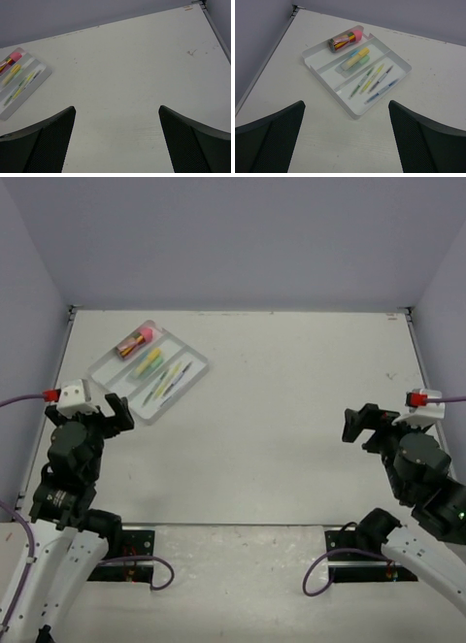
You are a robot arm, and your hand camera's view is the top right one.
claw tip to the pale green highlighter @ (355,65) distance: 12.7 inches
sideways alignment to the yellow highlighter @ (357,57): right: 1.0 inches
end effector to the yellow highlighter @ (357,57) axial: 11.6 inches
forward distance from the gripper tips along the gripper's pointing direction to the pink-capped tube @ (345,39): 14.0 inches
